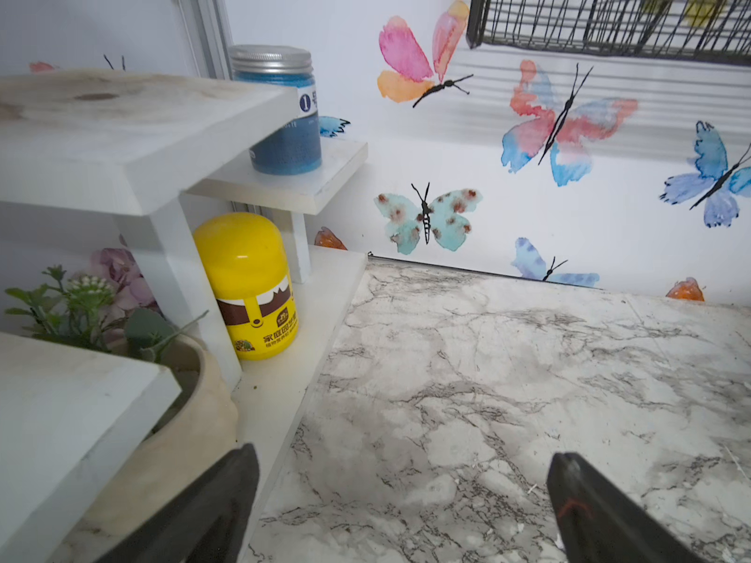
- fingertip-to-yellow jar @ (239,239) displacement: 5 inches left, 0 inches up and 7 inches forward
- camera depth of the cream plant pot @ (195,438): 8 inches
- L/R of the cream plant pot @ (195,438) w.r.t. gripper: left
